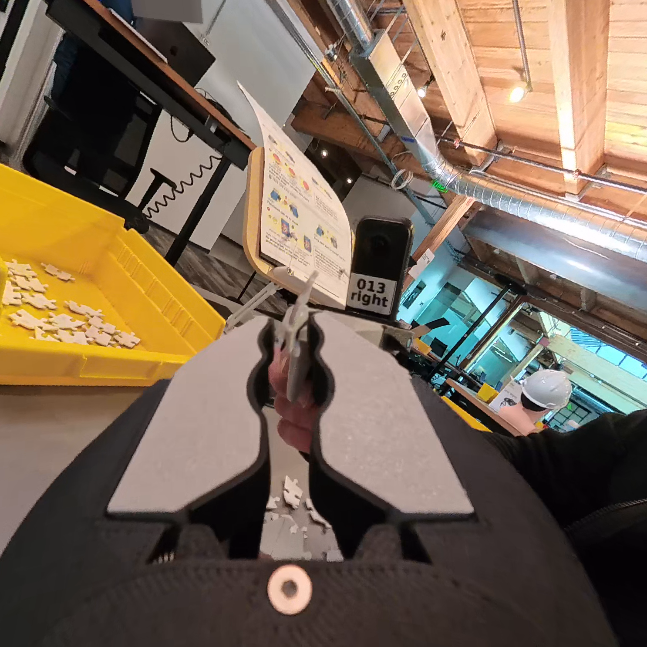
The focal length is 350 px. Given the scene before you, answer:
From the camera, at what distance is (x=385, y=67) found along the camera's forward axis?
3598mm

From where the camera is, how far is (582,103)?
10.652 feet

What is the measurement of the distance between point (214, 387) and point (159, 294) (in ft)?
1.337

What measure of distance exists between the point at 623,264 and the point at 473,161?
1996mm

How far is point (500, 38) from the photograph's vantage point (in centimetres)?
350.9

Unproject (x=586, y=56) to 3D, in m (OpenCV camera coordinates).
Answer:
(1.892, -1.935, 2.940)

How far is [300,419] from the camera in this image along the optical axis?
0.235 m

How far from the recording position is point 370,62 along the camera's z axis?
136.11 inches

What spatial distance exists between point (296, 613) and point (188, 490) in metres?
0.029

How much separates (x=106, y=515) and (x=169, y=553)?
13 mm

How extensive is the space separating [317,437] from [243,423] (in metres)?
0.017

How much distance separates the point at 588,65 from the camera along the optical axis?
300.7 cm

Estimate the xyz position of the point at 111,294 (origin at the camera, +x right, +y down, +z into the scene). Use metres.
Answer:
(-0.311, -0.039, 0.481)

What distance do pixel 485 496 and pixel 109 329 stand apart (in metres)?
0.454

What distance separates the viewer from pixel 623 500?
0.325m

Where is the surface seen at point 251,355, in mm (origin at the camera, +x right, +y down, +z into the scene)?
(-22, 10, 100)

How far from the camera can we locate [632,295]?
12.930 feet

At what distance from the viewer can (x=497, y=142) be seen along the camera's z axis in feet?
15.330
